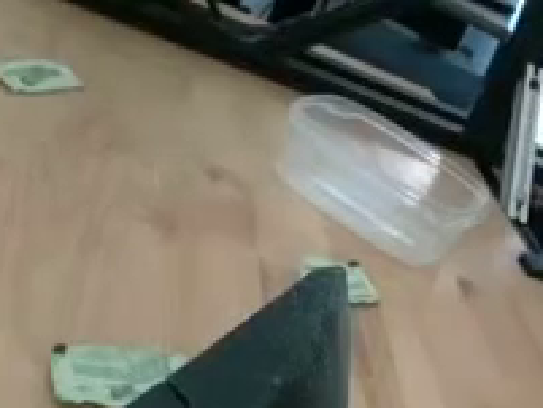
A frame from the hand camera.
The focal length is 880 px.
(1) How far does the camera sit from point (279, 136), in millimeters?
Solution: 666 mm.
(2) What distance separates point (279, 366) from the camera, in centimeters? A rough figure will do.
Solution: 8 cm.
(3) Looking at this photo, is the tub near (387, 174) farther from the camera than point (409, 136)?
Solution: No.
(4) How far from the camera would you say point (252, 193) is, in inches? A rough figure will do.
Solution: 22 in.
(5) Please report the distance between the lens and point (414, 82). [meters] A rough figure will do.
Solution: 0.90 m.
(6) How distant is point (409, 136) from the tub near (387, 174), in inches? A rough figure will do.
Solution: 5 in.
